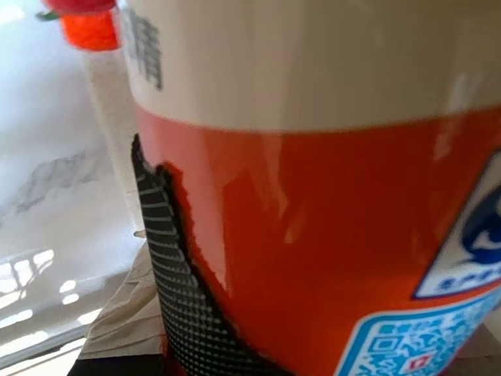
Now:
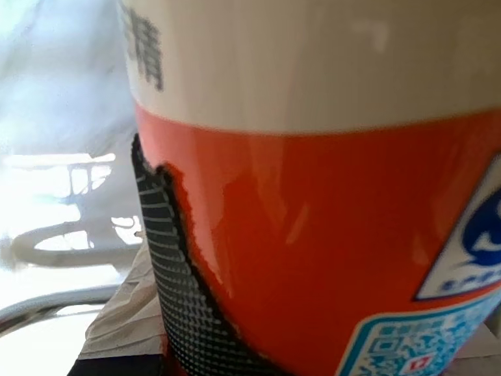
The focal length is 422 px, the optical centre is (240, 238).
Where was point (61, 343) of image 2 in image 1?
out of view
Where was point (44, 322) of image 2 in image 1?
out of view
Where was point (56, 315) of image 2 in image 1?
out of view
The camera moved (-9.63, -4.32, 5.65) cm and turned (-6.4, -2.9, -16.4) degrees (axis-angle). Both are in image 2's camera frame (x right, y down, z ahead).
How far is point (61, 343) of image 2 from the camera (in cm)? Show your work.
Same point in image 1: out of view, so can't triangulate
Estimated depth ≈ 36.6 cm
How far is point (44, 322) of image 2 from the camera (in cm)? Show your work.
Same point in image 1: out of view, so can't triangulate
Estimated depth ≈ 36.7 cm
